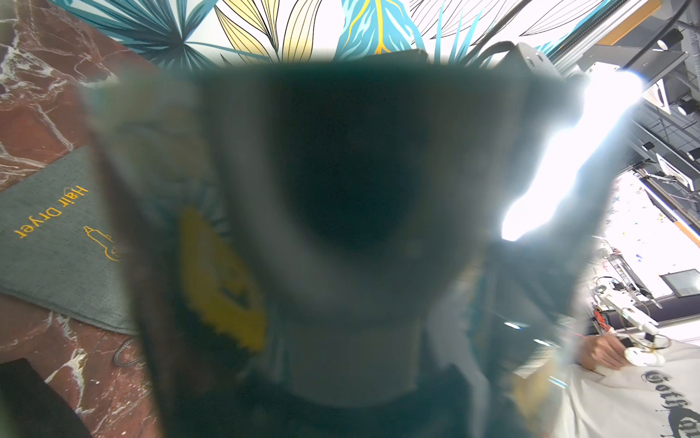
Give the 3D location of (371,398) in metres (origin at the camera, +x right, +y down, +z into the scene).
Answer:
(0.006, 0.047, 0.068)

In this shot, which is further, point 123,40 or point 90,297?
point 123,40

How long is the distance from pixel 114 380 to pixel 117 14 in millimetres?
686

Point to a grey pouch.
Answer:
(56, 246)

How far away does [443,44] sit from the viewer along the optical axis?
59.2 centimetres

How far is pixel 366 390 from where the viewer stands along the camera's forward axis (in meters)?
0.071

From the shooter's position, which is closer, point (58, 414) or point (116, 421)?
point (58, 414)

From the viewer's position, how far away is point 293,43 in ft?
1.907

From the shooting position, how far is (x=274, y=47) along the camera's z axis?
1.922 ft

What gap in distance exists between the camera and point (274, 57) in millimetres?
601

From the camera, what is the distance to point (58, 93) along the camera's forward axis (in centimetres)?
40.1

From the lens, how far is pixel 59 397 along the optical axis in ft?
0.839

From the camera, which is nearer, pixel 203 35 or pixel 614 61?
pixel 203 35

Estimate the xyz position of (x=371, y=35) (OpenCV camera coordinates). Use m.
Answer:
(0.053, -0.399, 0.573)

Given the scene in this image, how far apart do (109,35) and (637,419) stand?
1634mm

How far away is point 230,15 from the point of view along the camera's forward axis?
0.541 meters

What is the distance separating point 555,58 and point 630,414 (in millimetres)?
943

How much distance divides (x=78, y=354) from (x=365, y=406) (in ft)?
1.292
